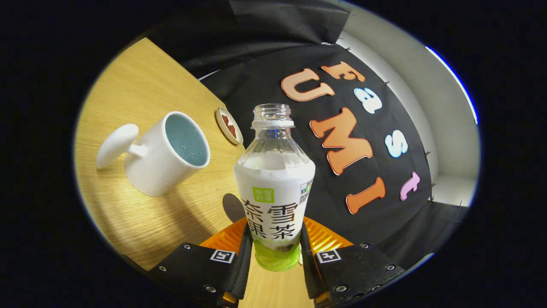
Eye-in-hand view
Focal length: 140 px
Looking through the camera, the point at (395, 182) is about 0.659 m away.
The point at (293, 196) is at a depth of 0.083 m.
Relative to the camera, the point at (223, 185) sits at a depth of 0.331 m.
The point at (255, 229) and the point at (293, 196) are 0.050 m apart.
A string stretched from the point at (284, 181) to the point at (304, 169) would measure 0.015 m.
Depth-wise, of the point at (255, 229) and the point at (392, 202), the nearer is the point at (255, 229).
The point at (284, 181) is at a depth of 0.076 m.
